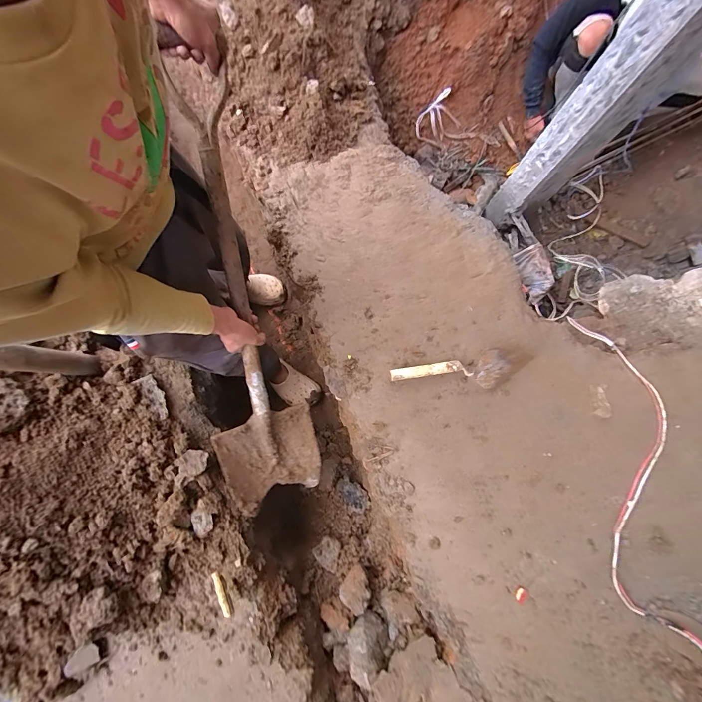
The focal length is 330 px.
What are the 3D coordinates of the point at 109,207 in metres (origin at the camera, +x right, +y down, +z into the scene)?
(-0.172, -0.102, 0.236)

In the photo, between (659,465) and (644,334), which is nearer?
(659,465)

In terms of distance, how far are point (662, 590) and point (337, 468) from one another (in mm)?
817

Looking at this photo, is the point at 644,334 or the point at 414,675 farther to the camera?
the point at 644,334

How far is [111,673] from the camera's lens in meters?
0.681

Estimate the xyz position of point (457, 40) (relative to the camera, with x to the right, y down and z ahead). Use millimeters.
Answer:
(415, -1204, 1288)

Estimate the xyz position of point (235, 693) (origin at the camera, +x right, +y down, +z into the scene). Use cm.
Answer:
(-23.9, 71.0, 68.8)

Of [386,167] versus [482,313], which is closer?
[482,313]

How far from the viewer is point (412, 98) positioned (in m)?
1.388

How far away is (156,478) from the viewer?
0.711 m

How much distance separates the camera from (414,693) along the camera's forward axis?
72.2 cm

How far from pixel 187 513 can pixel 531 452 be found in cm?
76.9

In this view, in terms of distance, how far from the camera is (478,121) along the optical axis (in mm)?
1452

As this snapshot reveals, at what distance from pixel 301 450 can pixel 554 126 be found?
1.197m

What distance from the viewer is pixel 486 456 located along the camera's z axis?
74.4 cm

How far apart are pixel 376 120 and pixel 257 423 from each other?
0.991 m

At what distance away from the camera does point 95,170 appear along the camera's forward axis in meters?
0.210

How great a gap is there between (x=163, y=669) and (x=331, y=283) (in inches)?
35.87

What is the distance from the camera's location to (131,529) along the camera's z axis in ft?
2.221

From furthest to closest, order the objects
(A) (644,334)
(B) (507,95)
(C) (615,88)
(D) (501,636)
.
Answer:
1. (B) (507,95)
2. (A) (644,334)
3. (C) (615,88)
4. (D) (501,636)

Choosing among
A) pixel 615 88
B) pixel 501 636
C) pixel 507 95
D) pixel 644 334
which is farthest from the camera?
pixel 507 95

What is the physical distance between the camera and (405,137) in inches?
56.86

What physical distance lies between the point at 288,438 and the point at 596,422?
72.3 centimetres
